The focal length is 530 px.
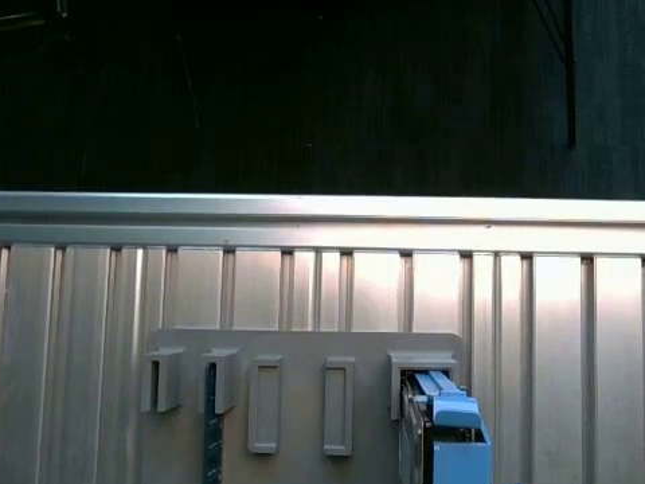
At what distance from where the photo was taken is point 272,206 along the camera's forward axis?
357 mm

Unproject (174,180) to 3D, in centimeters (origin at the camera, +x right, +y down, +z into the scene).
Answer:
(-32.1, -13.2, 119.4)

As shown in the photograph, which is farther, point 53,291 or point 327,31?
point 327,31

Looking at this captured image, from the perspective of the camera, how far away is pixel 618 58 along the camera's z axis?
1092mm

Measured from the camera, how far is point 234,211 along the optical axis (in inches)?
14.10

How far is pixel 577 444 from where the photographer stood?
326mm

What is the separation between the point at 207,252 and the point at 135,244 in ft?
0.161

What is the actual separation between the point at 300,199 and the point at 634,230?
22.2 cm

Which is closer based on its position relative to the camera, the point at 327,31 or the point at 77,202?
the point at 77,202

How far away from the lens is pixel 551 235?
0.340m

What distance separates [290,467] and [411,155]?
88.1 centimetres

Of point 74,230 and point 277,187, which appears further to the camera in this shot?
point 277,187

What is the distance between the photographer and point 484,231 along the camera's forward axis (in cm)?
34.4

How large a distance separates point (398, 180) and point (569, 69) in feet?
1.322

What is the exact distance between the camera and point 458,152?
43.83 inches

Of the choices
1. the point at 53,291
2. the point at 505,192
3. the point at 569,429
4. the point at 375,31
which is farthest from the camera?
the point at 375,31

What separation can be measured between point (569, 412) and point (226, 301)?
0.772 ft

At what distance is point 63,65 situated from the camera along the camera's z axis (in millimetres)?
1259

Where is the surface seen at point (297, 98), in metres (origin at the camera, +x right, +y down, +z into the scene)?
(-0.052, -0.310, 1.174)

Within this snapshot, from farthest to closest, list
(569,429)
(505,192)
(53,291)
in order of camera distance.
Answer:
(505,192) > (53,291) > (569,429)

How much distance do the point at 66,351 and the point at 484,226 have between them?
289 mm

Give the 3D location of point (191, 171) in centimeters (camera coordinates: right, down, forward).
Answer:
(-28.3, -15.3, 119.1)

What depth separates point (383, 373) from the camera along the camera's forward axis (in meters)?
0.334
